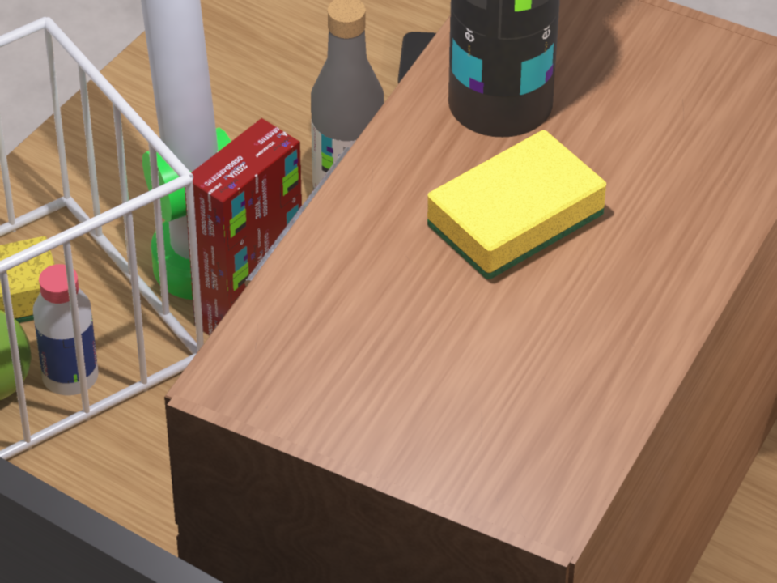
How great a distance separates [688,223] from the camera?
1.907 metres

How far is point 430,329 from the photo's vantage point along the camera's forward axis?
6.033 ft

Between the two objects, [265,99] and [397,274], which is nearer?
[397,274]

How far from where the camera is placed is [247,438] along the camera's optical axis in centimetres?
177.6

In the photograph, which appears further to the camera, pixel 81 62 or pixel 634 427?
pixel 81 62

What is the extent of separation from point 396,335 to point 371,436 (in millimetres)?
89

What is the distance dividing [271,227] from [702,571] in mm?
436

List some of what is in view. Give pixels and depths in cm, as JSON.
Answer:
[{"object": "sponge", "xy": [515, 204], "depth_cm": 187.4}, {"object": "box", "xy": [242, 211], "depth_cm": 214.4}]

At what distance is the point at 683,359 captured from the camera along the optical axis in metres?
1.822

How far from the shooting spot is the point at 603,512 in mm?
1735

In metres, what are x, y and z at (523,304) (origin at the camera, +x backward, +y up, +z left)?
(-1.855, -0.008, -0.091)

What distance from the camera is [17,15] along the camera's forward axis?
3.610 meters

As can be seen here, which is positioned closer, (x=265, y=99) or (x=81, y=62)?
(x=81, y=62)

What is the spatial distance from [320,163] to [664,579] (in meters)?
0.493

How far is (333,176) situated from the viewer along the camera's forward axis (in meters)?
1.953

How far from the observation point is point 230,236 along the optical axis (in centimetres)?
214.8

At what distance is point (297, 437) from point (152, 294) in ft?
1.708

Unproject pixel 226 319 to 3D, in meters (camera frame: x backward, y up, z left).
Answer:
(-1.860, -0.019, 0.110)
